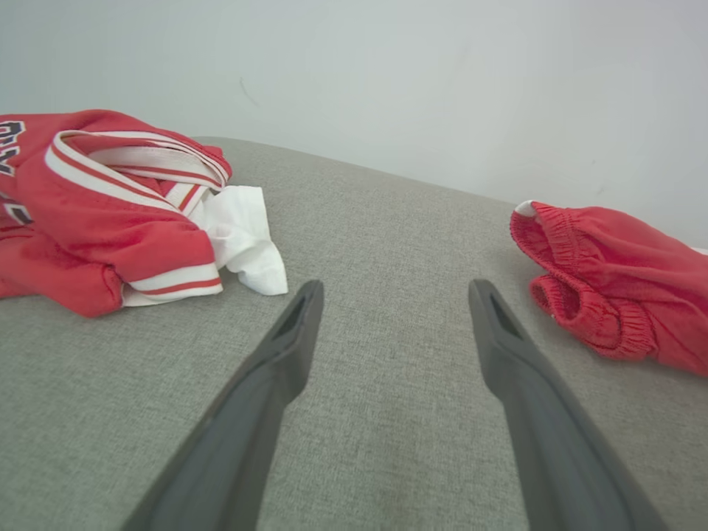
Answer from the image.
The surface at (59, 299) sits twenty centimetres from the camera.
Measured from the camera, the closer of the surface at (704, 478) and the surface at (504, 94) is the surface at (704, 478).
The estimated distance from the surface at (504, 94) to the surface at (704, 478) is fifty centimetres.
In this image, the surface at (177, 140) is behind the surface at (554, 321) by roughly five centimetres.
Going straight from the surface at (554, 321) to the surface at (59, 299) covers thirty centimetres.
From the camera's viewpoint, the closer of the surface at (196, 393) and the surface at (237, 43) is the surface at (196, 393).
